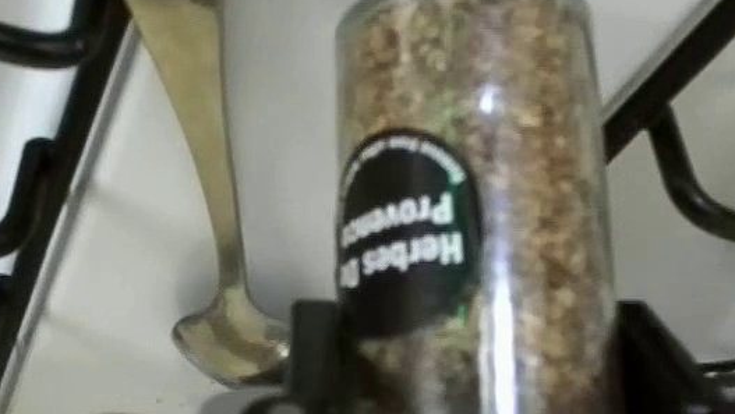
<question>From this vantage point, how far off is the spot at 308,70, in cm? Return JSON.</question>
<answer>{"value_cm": 21.1}</answer>
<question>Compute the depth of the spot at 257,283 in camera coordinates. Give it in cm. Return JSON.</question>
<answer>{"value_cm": 26.6}</answer>
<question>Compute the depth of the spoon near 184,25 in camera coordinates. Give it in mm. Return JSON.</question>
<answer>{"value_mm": 188}</answer>
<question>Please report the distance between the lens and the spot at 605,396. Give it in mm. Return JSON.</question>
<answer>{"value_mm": 153}</answer>
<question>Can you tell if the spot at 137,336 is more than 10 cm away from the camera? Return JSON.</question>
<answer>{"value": true}</answer>
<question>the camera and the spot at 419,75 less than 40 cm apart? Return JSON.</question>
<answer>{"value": true}</answer>
